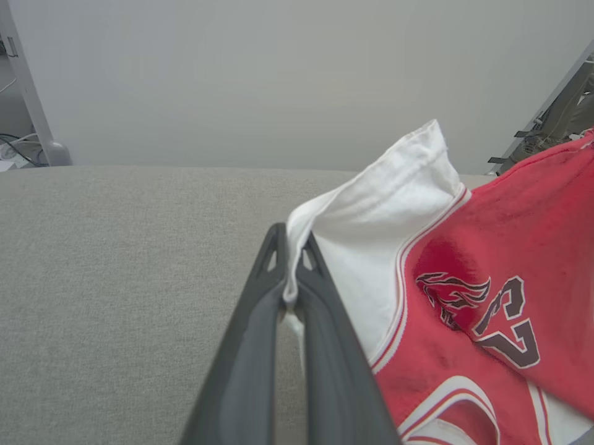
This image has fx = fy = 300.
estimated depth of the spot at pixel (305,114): 68.3 centimetres
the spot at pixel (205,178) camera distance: 45.5 centimetres
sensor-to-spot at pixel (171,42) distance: 51.5 centimetres
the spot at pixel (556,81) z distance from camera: 75.4 centimetres
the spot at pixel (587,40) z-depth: 68.4 centimetres
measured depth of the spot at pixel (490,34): 63.1 centimetres
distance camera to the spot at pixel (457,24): 60.0 centimetres
